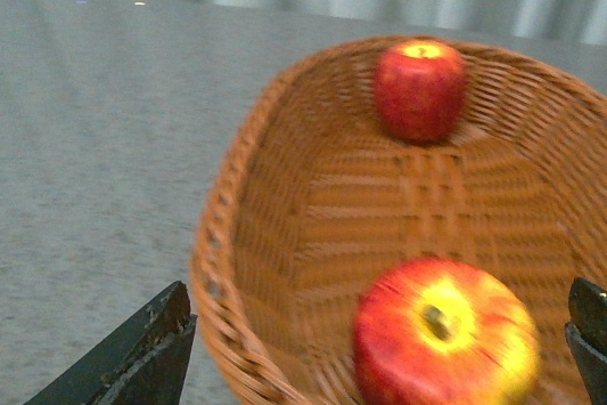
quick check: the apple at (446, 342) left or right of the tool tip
Right.
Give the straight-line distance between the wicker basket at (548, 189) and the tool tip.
~25.6 centimetres.
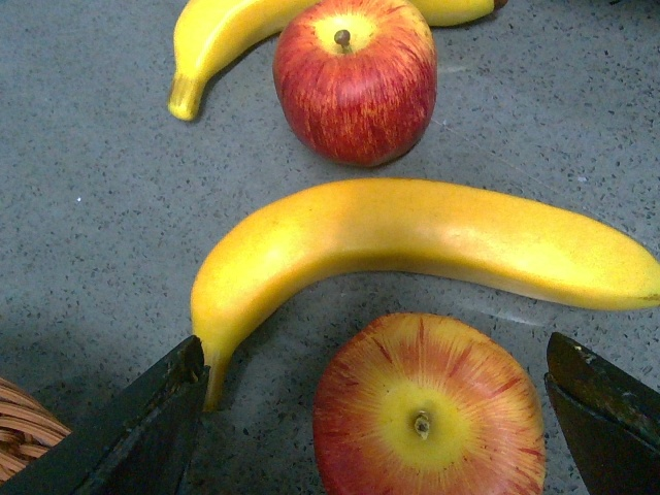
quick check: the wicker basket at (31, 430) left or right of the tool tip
Left.
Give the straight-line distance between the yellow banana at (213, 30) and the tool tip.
~20.7 centimetres.
